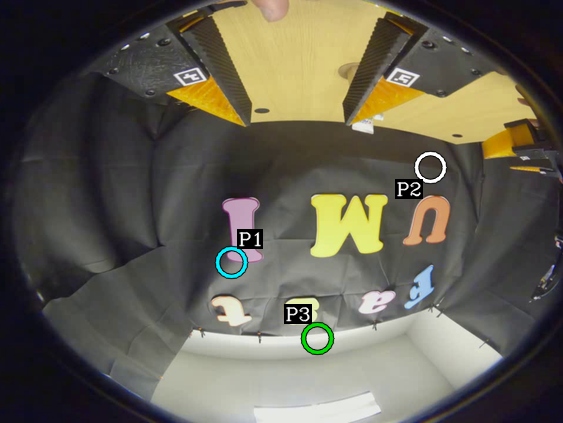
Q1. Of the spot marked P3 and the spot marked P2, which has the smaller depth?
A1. spot marked P2

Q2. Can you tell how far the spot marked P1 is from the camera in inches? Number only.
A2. 33.1

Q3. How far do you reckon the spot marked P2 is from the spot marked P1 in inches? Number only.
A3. 45.3

